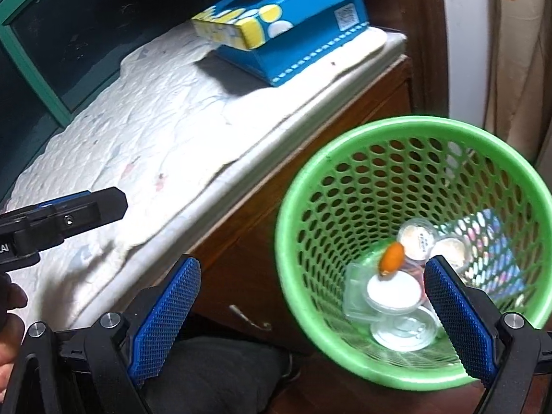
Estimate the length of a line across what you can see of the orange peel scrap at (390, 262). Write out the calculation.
Physical span ≈ 4.9 cm
Opposite edges: (381, 275), (402, 245)
Apparent span = √((402 − 381)² + (275 − 245)²) = 37 px
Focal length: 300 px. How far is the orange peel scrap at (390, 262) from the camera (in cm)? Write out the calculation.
Depth = focal length × physical span / apparent span = 300 × 4.9 / 37 = 39.7 cm
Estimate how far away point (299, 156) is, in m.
0.306
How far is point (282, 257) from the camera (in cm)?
24.1
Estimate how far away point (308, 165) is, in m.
0.295
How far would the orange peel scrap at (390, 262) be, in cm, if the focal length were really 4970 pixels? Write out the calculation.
Depth = focal length × physical span / apparent span = 4970 × 4.9 / 37 = 658.2 cm
